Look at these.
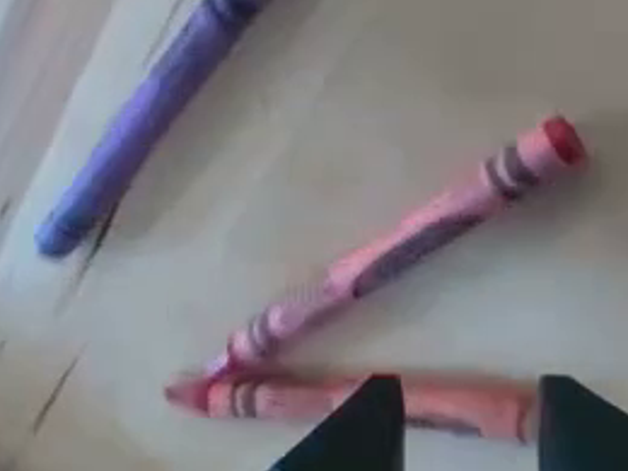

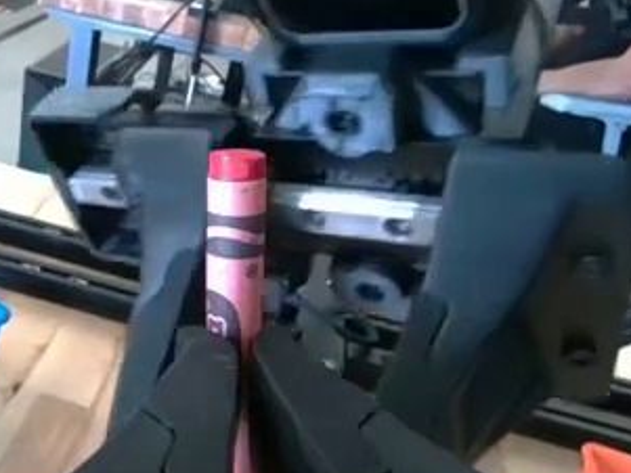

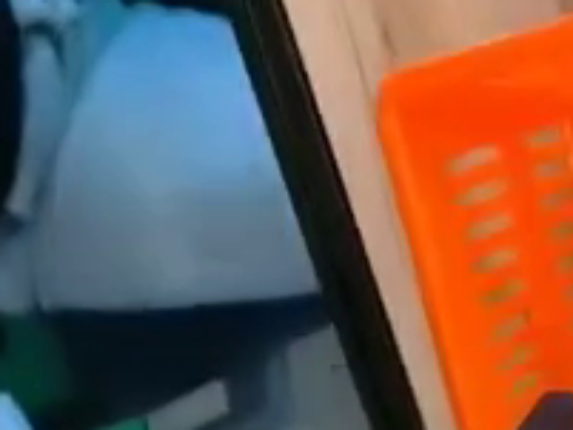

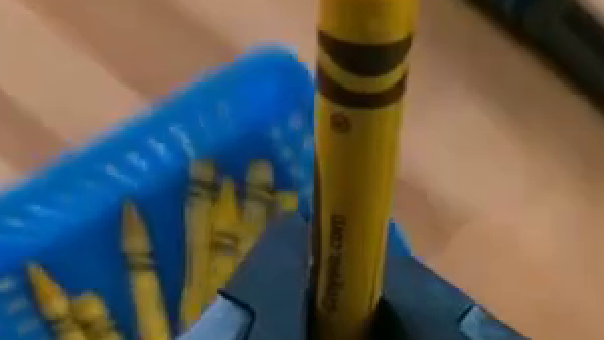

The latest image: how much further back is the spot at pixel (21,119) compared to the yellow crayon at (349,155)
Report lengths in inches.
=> 5.6 in
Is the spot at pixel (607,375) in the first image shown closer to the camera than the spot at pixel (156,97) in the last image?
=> Yes
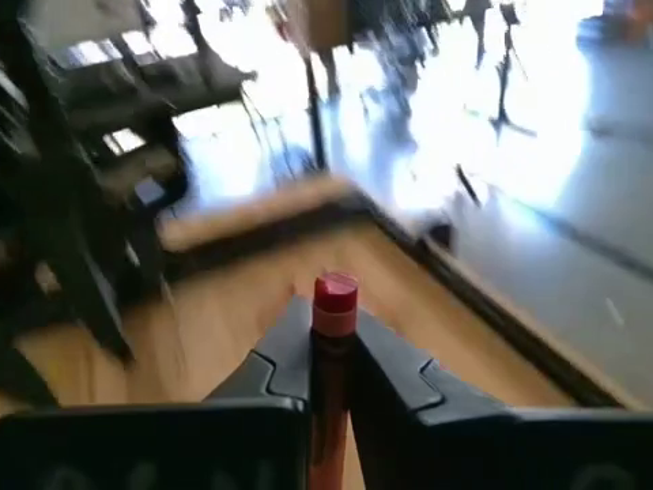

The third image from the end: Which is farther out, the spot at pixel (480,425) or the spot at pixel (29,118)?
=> The spot at pixel (29,118)
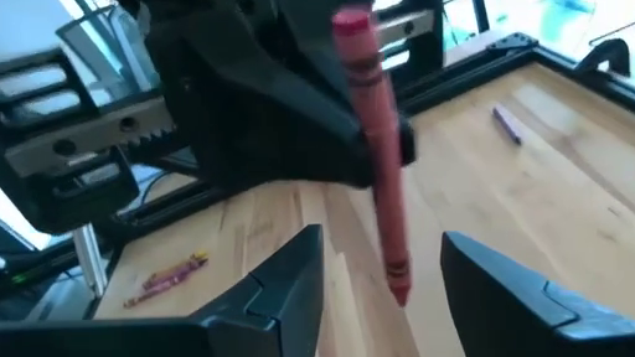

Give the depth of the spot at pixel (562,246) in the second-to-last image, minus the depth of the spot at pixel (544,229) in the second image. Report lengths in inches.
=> 73.7 in
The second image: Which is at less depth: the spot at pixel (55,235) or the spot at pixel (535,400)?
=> The spot at pixel (535,400)
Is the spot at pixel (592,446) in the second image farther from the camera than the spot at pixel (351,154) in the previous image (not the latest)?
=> No
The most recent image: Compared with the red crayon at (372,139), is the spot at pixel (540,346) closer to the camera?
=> Yes
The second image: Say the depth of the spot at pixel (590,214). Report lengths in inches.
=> 4.9 in
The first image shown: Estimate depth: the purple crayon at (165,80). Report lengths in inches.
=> 6.1 in
